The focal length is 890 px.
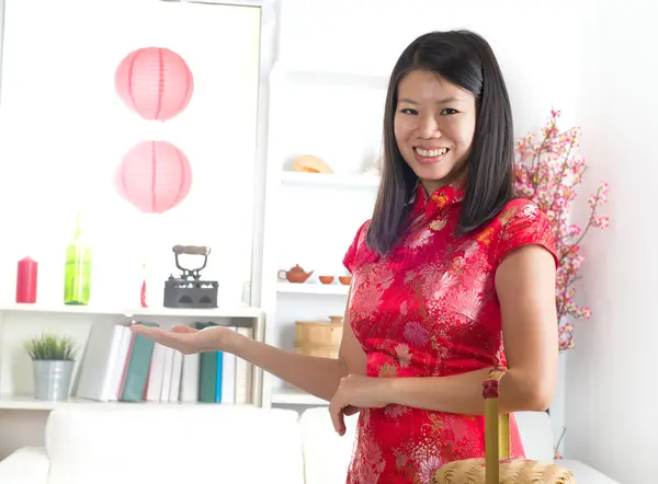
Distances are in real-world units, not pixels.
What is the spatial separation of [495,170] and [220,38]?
2.83m

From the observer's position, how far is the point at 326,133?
373 cm

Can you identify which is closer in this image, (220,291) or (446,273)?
(446,273)

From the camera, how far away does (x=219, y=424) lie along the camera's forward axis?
2.80m

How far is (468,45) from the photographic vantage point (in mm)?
1196

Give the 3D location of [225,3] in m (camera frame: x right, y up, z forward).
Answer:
(-0.45, 1.03, 3.82)

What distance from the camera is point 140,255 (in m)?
3.69

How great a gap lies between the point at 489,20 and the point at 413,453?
3016mm

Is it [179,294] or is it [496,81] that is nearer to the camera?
[496,81]

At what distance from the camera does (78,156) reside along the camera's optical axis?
3.69 m

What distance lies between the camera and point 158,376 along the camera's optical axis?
11.1ft

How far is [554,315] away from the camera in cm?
107

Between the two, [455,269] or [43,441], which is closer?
[455,269]

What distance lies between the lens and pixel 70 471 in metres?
2.65

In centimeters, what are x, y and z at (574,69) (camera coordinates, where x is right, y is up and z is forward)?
(107, 75, 387)

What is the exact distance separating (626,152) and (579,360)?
897 mm

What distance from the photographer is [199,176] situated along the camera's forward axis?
12.3 ft

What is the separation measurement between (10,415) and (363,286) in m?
2.75

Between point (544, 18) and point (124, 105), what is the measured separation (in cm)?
185

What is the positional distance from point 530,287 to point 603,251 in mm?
2540

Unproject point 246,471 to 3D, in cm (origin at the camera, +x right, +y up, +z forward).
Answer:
(-26, -71, 274)
